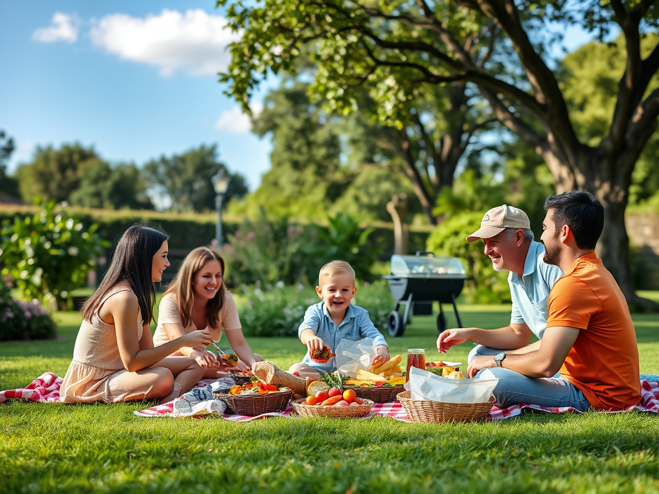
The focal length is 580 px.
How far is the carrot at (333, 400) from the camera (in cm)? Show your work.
Edge pixels: (321, 404), (343, 397)
Real size ~ 15.2 cm
Apparent size = sqrt((343 - 321)**2 + (404 - 397)**2) = 23 px
Depth = focal length * real size / apparent size = 580 * 15.2 / 23 = 383.3 cm
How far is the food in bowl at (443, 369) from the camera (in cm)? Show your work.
Edge pixels: (425, 369), (462, 372)
Real size ~ 27.8 cm
Apparent size = sqrt((462 - 425)**2 + (372 - 369)**2) = 37 px
Depth = focal length * real size / apparent size = 580 * 27.8 / 37 = 435.8 cm
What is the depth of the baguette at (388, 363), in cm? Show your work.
Edge pixels: (374, 373), (401, 357)
Real size ~ 25.4 cm
Apparent size = sqrt((401 - 374)**2 + (373 - 357)**2) = 31 px
Depth = focal length * real size / apparent size = 580 * 25.4 / 31 = 475.2 cm
